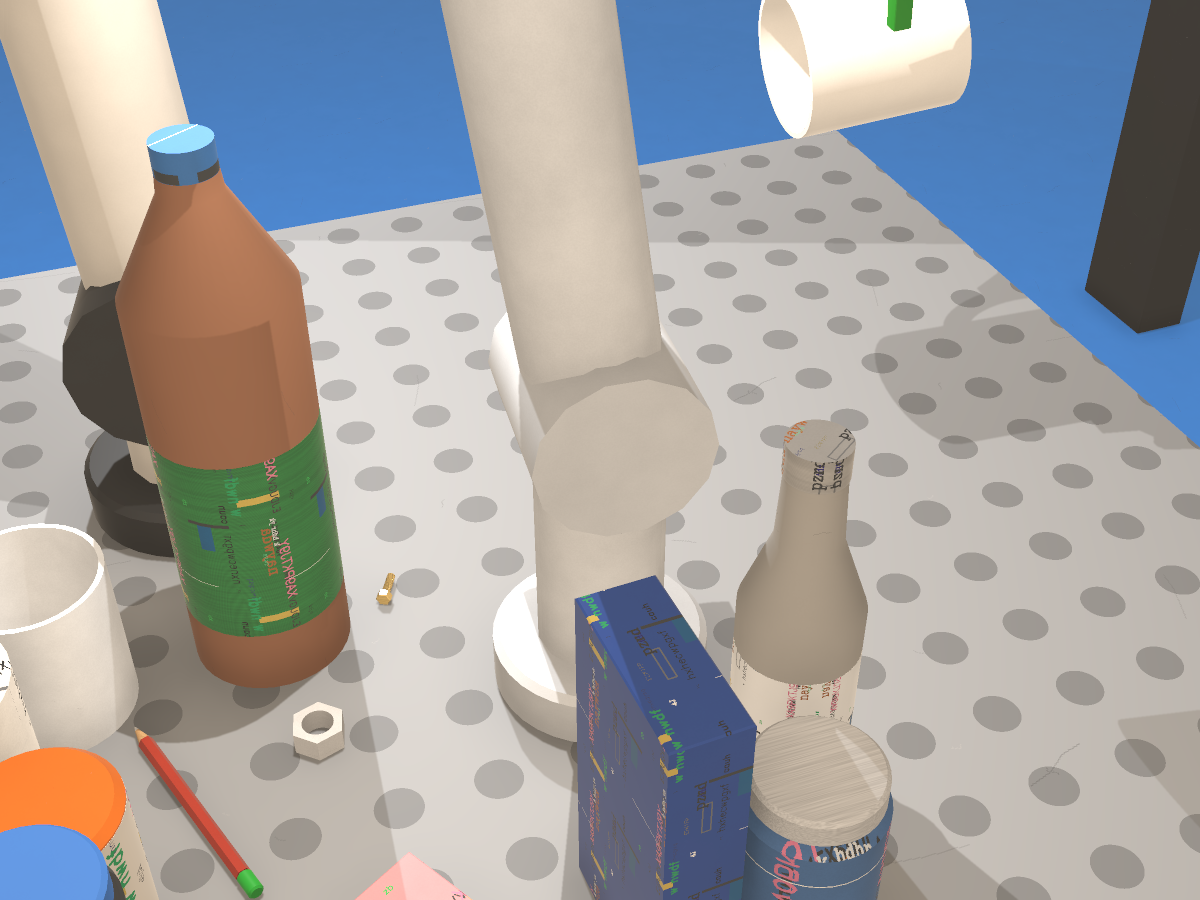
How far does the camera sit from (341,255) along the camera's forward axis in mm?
1202

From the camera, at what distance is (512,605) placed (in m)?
0.83

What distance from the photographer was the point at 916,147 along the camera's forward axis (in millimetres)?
3147

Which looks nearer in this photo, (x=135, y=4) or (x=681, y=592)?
(x=135, y=4)

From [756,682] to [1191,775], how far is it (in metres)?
0.26

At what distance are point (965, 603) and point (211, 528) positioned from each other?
0.43m

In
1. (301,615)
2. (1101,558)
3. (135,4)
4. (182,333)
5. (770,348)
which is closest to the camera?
(182,333)

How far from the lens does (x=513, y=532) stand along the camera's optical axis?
0.93 metres

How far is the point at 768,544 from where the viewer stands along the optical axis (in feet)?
2.17

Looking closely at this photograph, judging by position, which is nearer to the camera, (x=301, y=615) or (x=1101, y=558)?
(x=301, y=615)

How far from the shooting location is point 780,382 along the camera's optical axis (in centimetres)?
106.0

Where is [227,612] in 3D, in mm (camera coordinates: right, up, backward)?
(-199, -87, -794)

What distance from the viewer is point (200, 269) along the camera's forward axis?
681 millimetres

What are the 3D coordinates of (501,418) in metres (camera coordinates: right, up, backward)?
(-0.068, 0.022, -1.027)

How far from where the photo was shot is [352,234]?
1.23 meters

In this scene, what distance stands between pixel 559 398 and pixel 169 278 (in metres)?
0.19

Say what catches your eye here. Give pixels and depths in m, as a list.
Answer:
- bolt (385, 592): 0.877 m
- nut (315, 721): 0.801 m

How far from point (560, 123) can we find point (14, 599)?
1.418 feet
